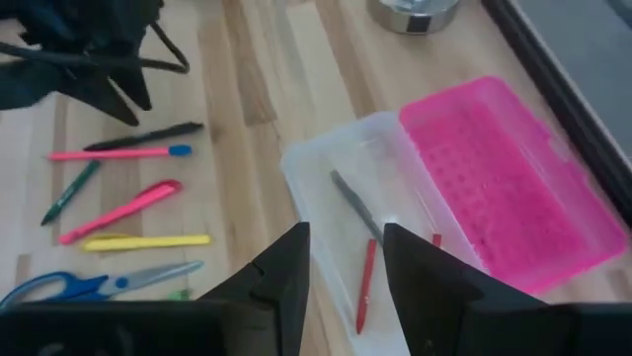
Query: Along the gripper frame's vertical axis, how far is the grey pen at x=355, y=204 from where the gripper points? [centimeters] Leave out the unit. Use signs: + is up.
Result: -8.8
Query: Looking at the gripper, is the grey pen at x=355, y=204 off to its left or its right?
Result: right
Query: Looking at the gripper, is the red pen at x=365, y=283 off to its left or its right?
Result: right
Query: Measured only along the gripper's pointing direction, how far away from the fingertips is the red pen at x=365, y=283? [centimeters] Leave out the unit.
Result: 16.1
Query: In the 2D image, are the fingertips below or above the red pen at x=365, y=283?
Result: above
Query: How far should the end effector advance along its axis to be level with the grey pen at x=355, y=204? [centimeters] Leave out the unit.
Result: 21.8
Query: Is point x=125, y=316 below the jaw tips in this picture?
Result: yes
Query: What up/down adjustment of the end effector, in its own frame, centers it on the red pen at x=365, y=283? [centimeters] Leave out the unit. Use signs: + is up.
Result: -14.7
